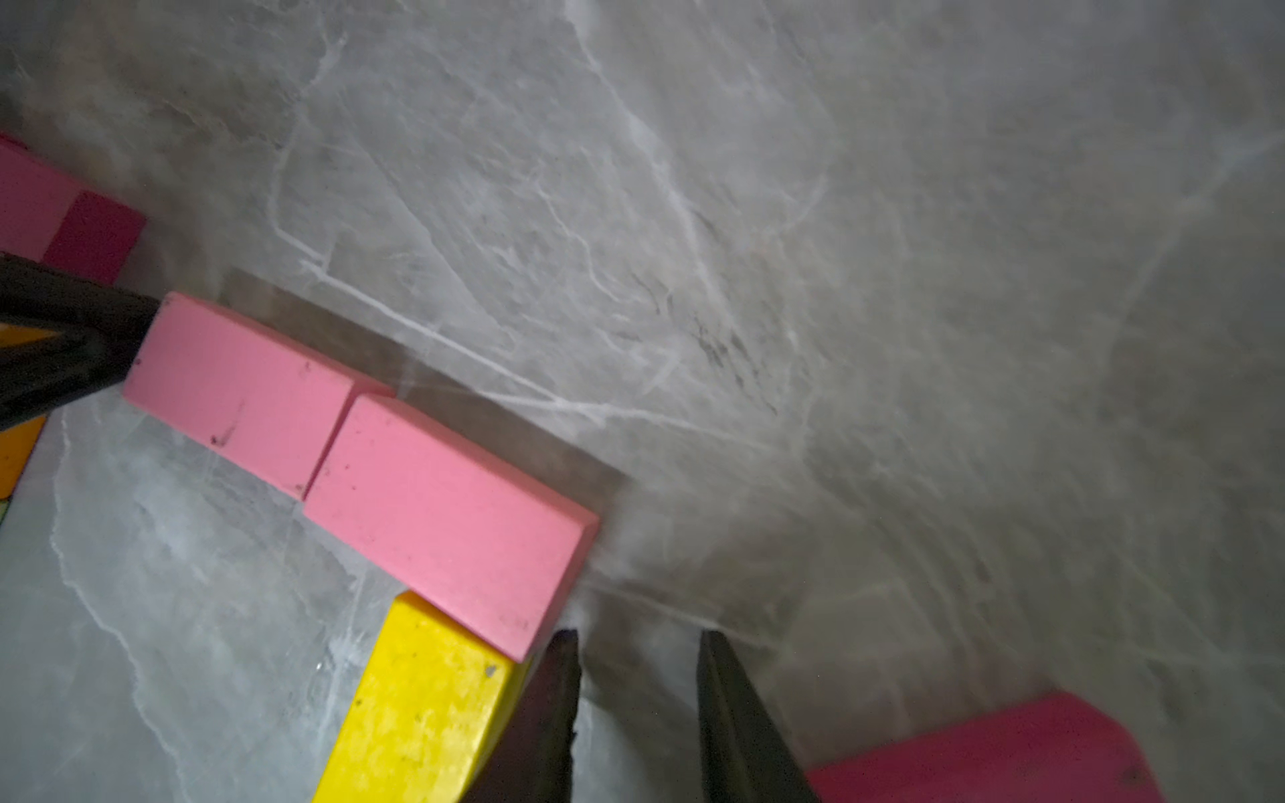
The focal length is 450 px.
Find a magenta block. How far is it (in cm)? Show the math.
Pixel: (475, 533)
Edge pixels: (329, 454), (566, 594)
Apparent span = √((566 - 329)² + (594 - 454)²) = 275 px
Real span ≈ 6.1 cm
Distance = focal length · real span / apparent span = 450 · 6.1 / 275 = 10.0 cm
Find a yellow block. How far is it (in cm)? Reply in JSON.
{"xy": [439, 687], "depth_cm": 9.2}
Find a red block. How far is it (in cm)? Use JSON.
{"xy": [1046, 751], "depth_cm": 7.7}
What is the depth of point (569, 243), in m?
0.116
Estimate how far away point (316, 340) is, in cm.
12.4
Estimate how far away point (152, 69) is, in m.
0.146
